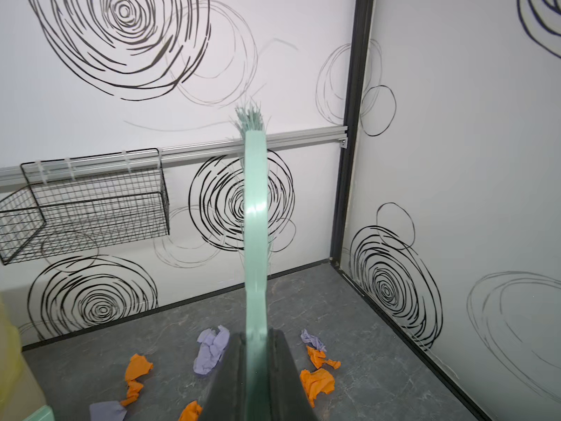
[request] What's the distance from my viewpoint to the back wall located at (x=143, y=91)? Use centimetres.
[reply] 48.0 cm
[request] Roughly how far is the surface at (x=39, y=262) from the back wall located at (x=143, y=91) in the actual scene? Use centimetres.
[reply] 48.1 cm
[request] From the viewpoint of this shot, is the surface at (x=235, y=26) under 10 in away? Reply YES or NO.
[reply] NO
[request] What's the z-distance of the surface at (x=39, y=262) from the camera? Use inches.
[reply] 20.7 in
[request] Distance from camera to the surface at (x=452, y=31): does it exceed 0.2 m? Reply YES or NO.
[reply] YES
